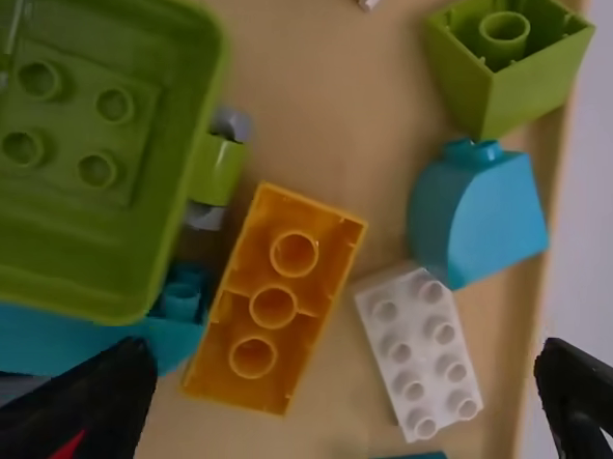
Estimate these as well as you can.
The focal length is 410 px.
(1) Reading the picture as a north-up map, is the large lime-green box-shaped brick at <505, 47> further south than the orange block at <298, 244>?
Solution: no
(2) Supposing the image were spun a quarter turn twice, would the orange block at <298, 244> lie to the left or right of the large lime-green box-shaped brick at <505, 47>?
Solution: right
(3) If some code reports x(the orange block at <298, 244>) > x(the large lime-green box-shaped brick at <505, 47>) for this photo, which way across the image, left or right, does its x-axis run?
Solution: left
